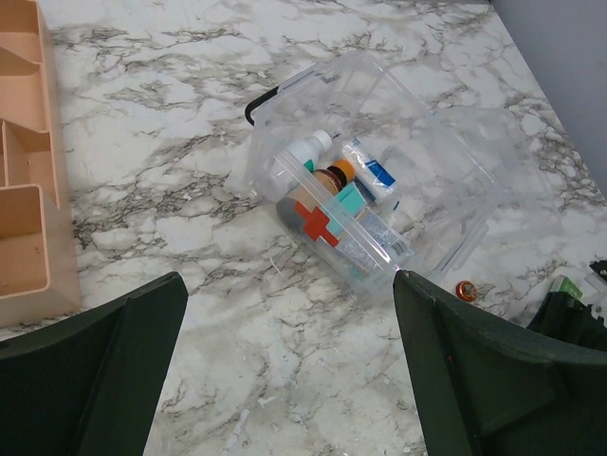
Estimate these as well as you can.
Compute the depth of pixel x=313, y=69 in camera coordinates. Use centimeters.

36.2 centimeters, roughly.

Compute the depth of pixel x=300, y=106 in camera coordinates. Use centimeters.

42.7 centimeters, roughly.

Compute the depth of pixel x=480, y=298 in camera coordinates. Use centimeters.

46.2 centimeters, roughly.

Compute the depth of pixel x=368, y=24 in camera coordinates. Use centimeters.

58.8 centimeters, roughly.

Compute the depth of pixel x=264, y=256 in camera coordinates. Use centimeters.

40.2 centimeters, roughly.

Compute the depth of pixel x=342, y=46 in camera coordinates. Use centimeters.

55.3 centimeters, roughly.

